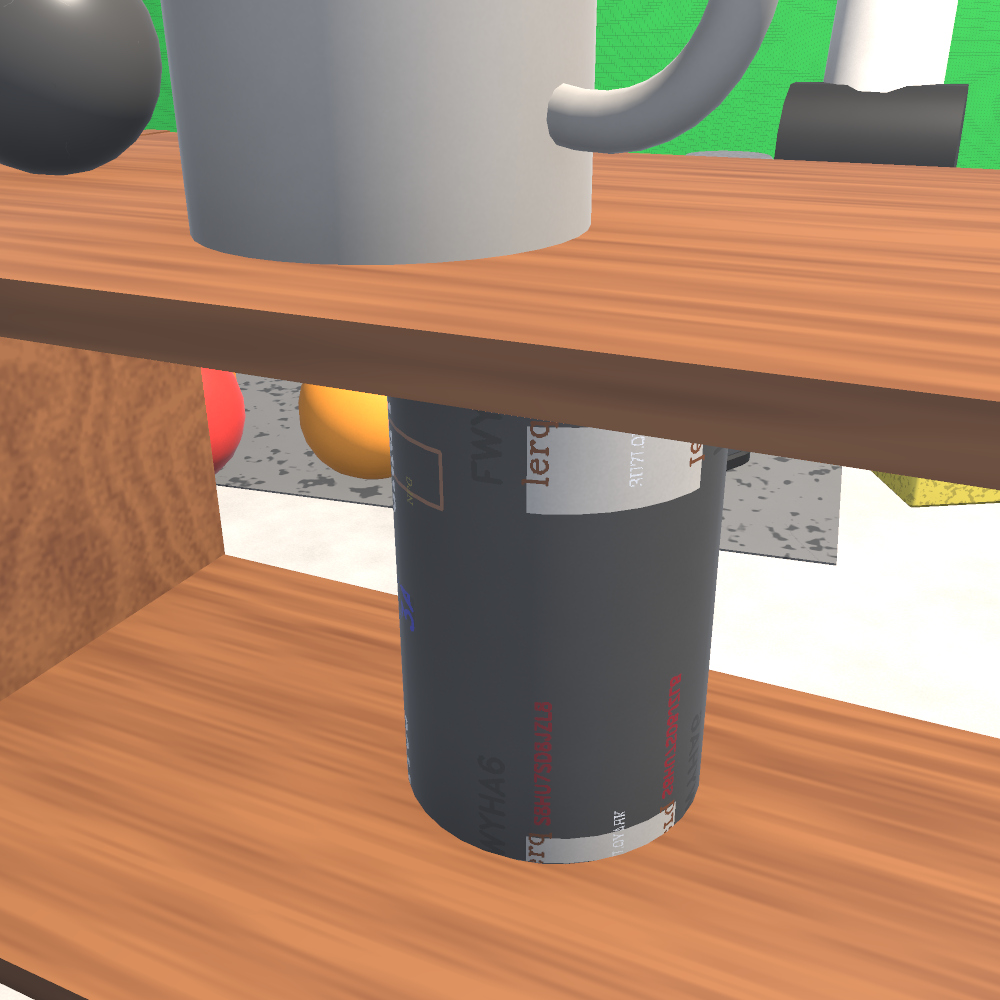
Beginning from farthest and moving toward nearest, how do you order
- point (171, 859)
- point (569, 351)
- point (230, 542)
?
1. point (230, 542)
2. point (171, 859)
3. point (569, 351)

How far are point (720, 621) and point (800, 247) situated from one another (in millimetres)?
248

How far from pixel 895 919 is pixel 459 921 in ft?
0.354

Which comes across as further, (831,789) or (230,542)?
(230,542)

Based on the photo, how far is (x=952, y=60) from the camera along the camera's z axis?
340.5 cm

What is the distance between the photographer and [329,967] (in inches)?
9.90

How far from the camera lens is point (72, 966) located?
0.252m

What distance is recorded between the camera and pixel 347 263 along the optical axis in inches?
6.81

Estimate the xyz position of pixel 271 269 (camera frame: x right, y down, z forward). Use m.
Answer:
(-0.037, -0.037, 0.171)

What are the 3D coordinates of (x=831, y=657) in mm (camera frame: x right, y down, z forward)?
(121, 57, 388)

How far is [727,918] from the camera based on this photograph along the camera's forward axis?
26.4 cm

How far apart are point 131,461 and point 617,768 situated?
0.219m

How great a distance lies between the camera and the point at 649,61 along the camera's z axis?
3655mm

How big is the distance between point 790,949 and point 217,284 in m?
0.203

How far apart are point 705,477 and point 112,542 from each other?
9.23 inches

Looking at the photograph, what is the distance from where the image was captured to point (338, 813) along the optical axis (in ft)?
0.984

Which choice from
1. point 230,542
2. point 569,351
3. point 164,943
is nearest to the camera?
point 569,351

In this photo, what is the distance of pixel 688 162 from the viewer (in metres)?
0.288

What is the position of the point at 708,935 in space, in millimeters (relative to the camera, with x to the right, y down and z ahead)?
(51, 106, 259)

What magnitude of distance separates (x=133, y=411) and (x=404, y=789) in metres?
0.172

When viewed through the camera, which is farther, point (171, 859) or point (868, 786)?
point (868, 786)

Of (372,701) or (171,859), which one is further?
(372,701)

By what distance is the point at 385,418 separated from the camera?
0.498 m
